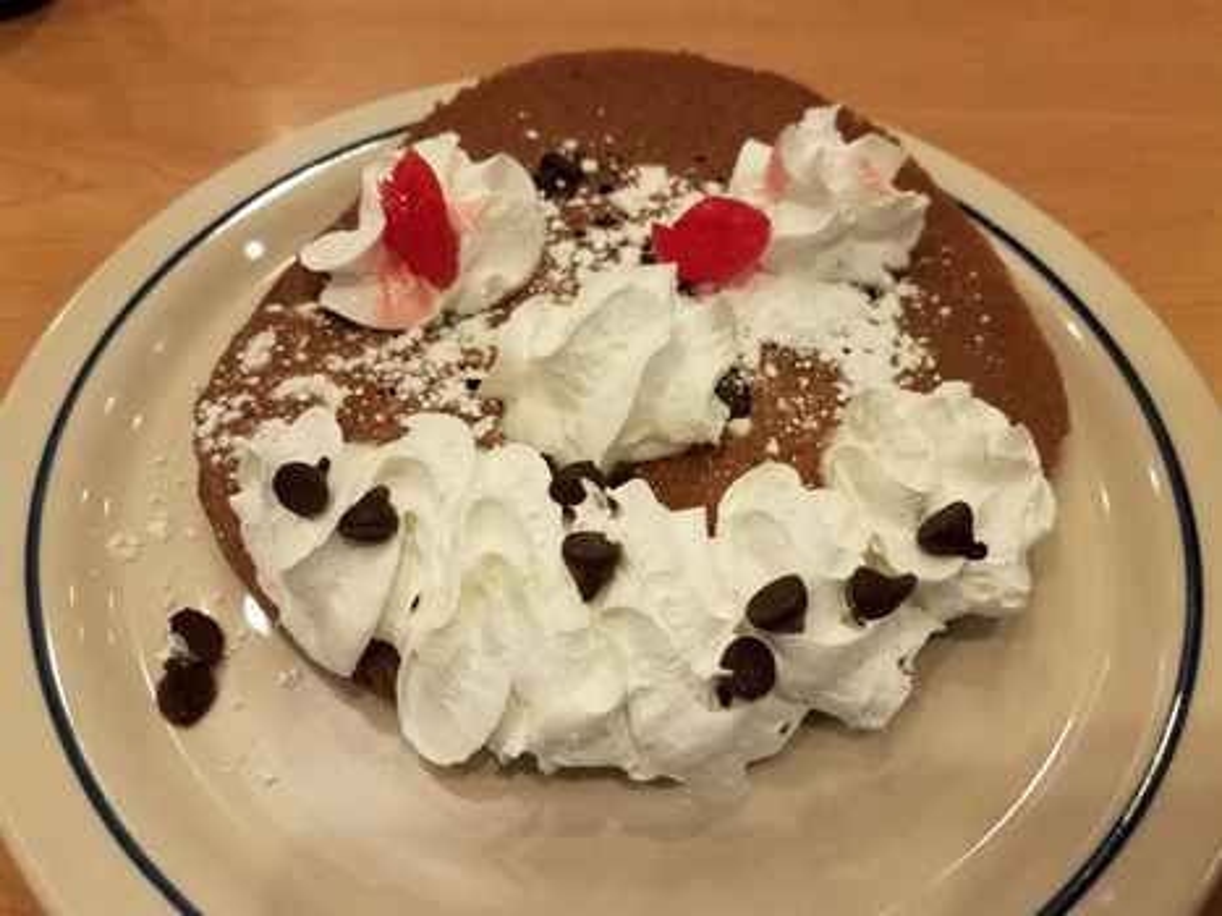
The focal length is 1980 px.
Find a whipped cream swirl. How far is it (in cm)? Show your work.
Position in the image: (658, 598)
Endpoints: (273, 598), (1019, 558)
Span in the image = sqrt((1019 - 273)^2 + (598 - 558)^2) = 747 px
Physical span: about 12.5 cm
Depth = focal length * physical span / span in the image = 1980 * 12.5 / 747 = 33.1 cm
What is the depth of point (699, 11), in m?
0.478
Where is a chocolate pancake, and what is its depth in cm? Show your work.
Position in the image: (621, 137)
Endpoints: (221, 357), (982, 247)
Span in the image = sqrt((982 - 221)^2 + (357 - 247)^2) = 769 px
Physical span: about 14.6 cm
Depth = focal length * physical span / span in the image = 1980 * 14.6 / 769 = 37.6 cm
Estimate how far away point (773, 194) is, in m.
0.381
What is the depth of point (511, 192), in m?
0.379
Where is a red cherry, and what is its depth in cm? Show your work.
Position in the image: (419, 221)
Endpoints: (401, 158), (440, 289)
Span in the image = sqrt((440 - 401)^2 + (289 - 158)^2) = 137 px
Physical span: about 2.5 cm
Depth = focal length * physical span / span in the image = 1980 * 2.5 / 137 = 36.1 cm
